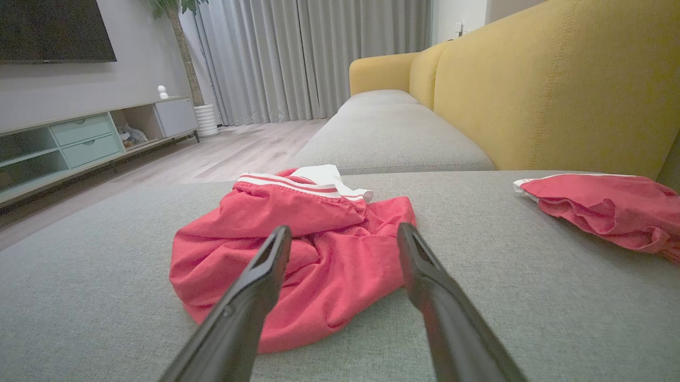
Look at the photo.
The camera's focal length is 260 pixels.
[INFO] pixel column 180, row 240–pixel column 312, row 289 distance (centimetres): 13.3
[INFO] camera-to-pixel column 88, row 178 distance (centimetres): 210.8
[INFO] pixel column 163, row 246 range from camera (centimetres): 32.1
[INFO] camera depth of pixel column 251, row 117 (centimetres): 388.4
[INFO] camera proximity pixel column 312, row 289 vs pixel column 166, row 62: pixel column 312, row 289
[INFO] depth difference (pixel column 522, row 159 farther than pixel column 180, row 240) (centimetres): 35.5
